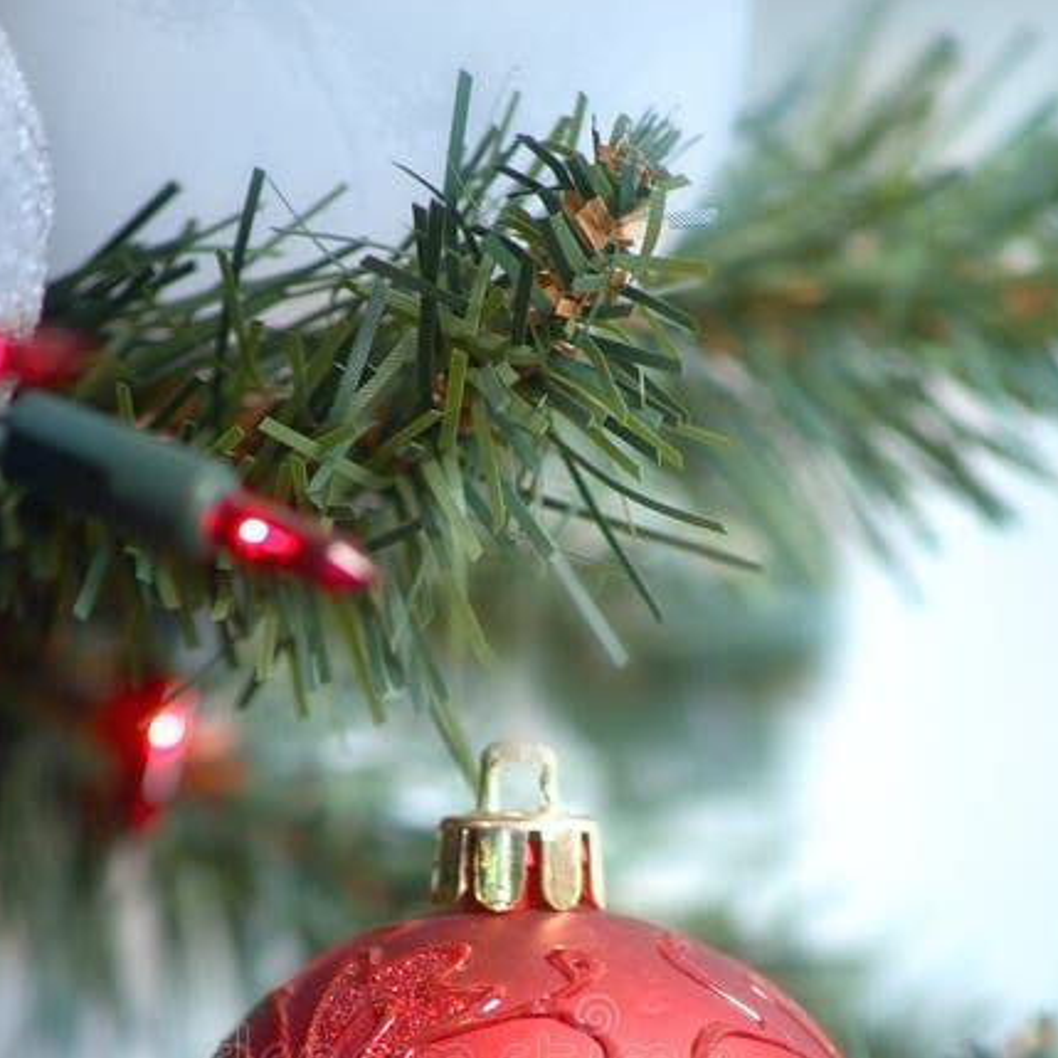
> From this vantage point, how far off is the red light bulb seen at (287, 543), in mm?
246
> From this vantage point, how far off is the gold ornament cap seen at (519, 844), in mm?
300
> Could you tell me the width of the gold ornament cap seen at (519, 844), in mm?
14
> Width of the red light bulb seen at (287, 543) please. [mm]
4
